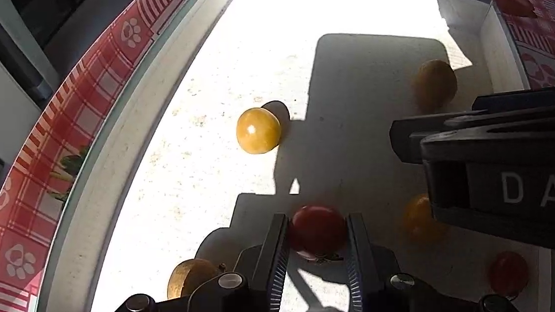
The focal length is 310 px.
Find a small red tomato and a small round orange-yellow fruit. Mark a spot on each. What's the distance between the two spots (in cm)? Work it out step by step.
Small red tomato: at (319, 229), depth ≈ 11.2 cm
Small round orange-yellow fruit: at (258, 126), depth ≈ 13.7 cm
Gap across the image ≈ 4.8 cm
Depth gap = 13.7 − 11.2 = 2.5 cm
Total distance = √(gap across the image² + depth gap²) = √(4.8² + 2.5²) = 5.4 cm
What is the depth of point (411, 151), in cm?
12.5
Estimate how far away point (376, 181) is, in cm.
14.2
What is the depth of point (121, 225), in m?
0.13
